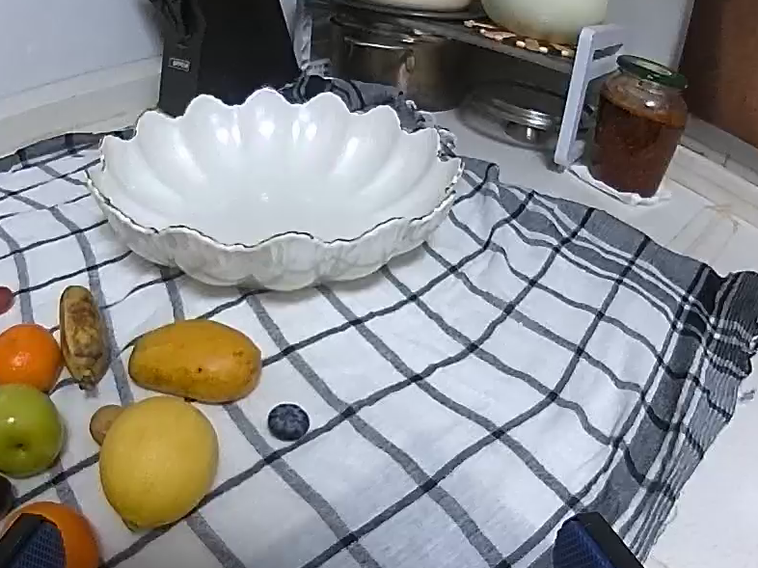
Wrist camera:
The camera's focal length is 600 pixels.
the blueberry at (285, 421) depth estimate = 31.1 cm
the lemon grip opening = 5.9 cm
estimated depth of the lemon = 25.3 cm
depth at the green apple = 26.7 cm
